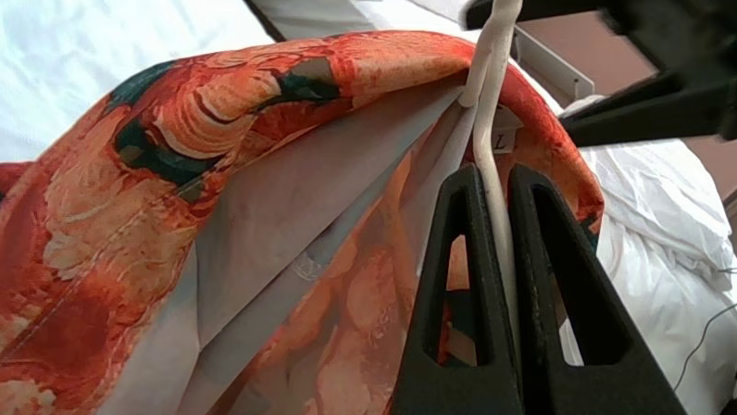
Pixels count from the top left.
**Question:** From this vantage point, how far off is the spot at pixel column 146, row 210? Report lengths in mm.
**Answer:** Close to 138 millimeters.

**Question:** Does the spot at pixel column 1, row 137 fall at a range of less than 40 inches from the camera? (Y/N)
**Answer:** Y

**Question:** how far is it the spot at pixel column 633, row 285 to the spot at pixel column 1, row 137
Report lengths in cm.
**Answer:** Roughly 115.6 centimeters in a straight line.

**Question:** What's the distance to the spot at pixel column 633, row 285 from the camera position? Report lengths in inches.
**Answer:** It's roughly 49.3 inches from the lens.

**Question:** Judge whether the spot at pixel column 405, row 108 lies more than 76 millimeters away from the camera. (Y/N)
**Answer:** Y

